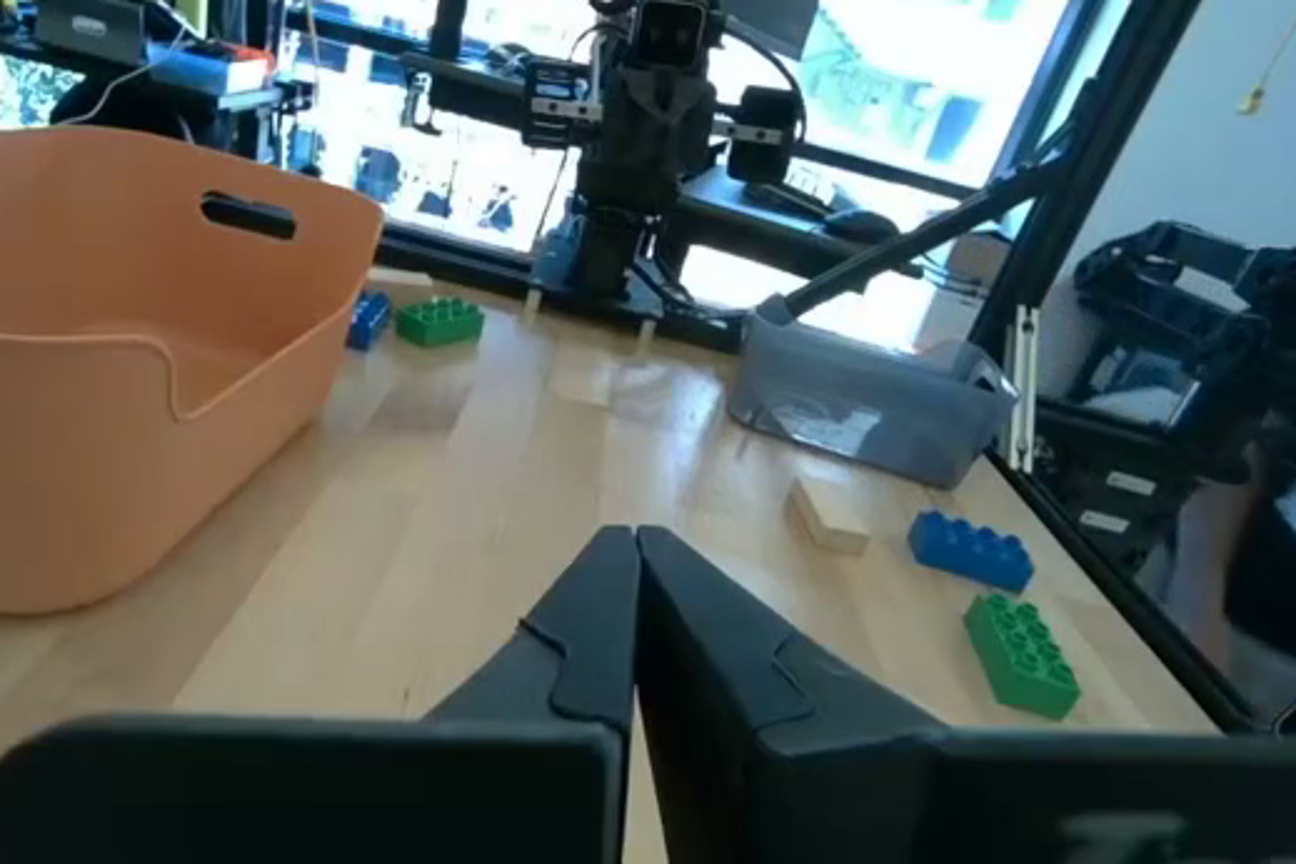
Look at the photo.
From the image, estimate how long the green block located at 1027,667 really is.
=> In the real world, the longest dimension of the green block located at 1027,667 is about 6.5 cm.
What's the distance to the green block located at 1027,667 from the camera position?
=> Looking through the camera, the green block located at 1027,667 is about 38.0 cm away.
